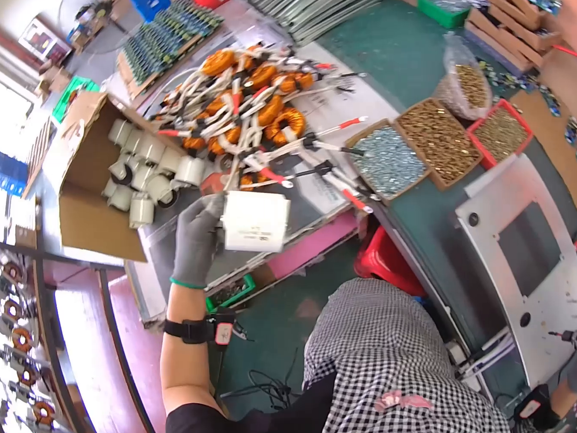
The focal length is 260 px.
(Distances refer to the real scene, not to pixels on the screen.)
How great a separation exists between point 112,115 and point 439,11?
119.1 cm

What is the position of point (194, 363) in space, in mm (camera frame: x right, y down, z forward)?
(-131, 212, 315)

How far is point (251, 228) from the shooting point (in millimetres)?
316

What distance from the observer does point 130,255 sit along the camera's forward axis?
0.656 m

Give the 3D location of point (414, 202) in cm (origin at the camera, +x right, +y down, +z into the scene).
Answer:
(29.3, -2.8, 56.2)

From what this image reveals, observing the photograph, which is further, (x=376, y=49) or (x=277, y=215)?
(x=376, y=49)

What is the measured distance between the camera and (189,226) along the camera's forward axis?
0.341 metres

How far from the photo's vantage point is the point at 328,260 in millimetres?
1284

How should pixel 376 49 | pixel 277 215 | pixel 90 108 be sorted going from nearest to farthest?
pixel 277 215
pixel 90 108
pixel 376 49

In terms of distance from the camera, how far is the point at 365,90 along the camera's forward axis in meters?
0.653

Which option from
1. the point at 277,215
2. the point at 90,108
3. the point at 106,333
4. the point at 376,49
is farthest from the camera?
the point at 106,333

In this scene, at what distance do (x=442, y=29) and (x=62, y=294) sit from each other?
7.524 feet

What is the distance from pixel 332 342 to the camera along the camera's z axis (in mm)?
476

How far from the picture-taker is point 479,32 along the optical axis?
1.781ft

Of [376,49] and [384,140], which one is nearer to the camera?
[384,140]

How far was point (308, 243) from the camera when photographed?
1016mm

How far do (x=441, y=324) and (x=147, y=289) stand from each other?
34.08 inches

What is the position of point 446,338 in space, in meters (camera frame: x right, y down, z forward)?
(0.410, 0.322, 0.540)

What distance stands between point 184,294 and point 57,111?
2.318 metres

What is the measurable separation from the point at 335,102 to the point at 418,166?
285 mm

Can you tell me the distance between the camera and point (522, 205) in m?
0.358

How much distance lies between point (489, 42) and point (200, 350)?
1124 mm

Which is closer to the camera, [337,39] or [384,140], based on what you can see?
[384,140]
